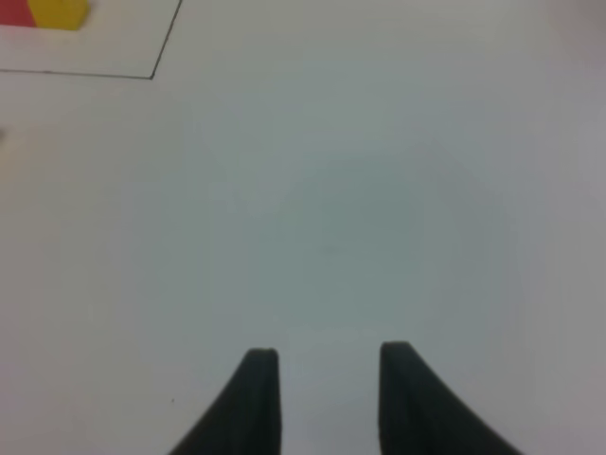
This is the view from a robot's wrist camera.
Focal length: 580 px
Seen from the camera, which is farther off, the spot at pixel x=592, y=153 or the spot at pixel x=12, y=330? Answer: the spot at pixel x=592, y=153
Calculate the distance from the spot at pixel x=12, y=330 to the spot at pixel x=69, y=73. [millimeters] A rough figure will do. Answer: roughly 259 millimetres
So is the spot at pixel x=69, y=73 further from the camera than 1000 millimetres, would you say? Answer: nope
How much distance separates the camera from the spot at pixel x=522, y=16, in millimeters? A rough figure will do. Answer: The depth is 606 millimetres.
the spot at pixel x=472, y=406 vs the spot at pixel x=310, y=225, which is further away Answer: My answer is the spot at pixel x=310, y=225.
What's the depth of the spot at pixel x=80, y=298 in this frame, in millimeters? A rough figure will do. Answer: Roughly 387 millimetres from the viewpoint.
